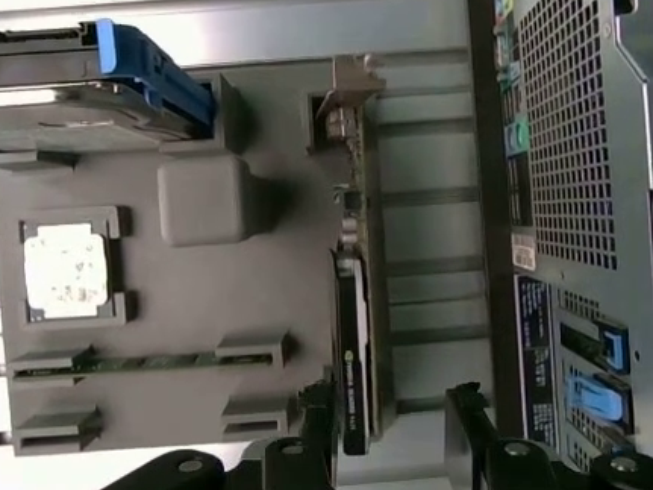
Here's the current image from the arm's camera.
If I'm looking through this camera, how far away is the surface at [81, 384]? 34.6 cm
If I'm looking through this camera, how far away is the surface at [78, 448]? 32.4 cm
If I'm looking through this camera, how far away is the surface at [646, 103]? 16.7 cm
